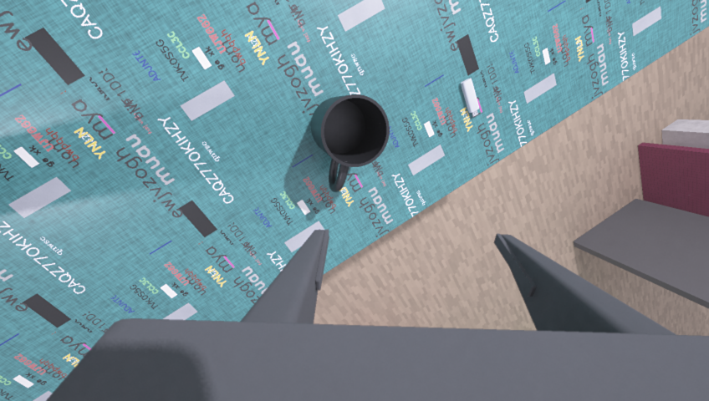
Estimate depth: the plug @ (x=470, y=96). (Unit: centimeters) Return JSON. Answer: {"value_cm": 38.8}
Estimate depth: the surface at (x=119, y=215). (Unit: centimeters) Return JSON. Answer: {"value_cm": 32.8}
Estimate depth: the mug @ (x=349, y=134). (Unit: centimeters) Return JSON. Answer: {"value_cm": 36.5}
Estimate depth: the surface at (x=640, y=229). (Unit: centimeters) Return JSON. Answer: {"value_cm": 148.9}
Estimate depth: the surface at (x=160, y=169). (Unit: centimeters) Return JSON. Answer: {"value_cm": 32.5}
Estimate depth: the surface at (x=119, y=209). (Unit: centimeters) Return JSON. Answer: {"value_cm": 32.6}
